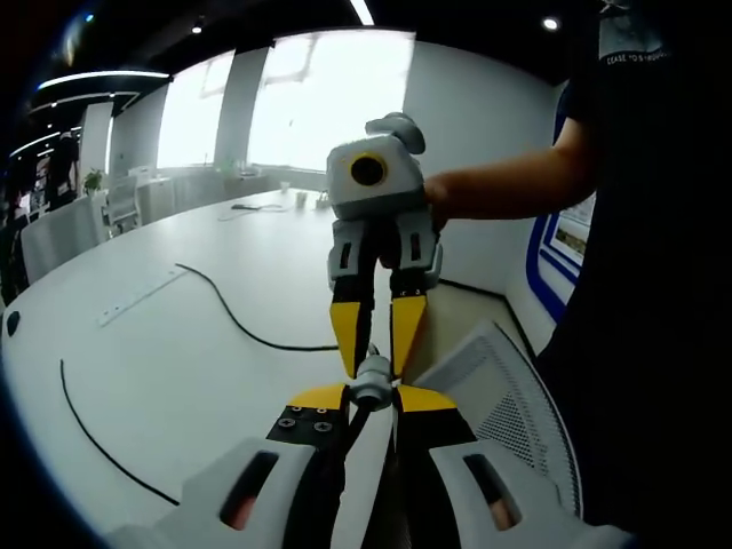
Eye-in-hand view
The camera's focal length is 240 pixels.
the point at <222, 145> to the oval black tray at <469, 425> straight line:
not in this picture
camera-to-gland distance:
0.11m
